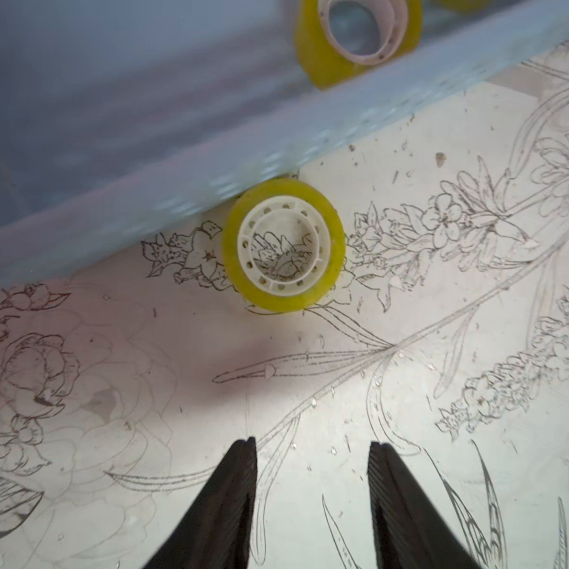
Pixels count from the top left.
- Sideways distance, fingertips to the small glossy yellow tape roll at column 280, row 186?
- 1.4 cm left.
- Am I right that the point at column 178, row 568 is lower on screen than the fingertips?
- Yes.
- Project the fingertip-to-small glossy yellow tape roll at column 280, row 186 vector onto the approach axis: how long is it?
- 7.2 cm.
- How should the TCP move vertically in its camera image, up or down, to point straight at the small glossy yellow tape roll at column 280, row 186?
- Up.
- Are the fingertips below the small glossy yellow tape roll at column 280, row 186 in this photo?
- Yes.
